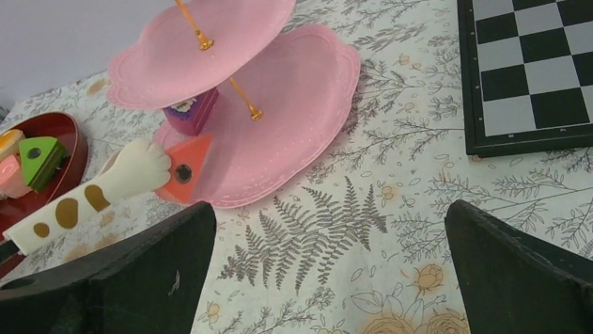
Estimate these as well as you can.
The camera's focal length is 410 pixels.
Taking the plain white paw-shaped handle as zero, is the gripper's sideways error toward the camera's left or right?
(a) right
(b) left
Answer: (a) right
From the viewpoint of someone looking back toward the camera, is the plain white paw-shaped handle on their left or right?
(a) left
(b) right
Answer: (b) right
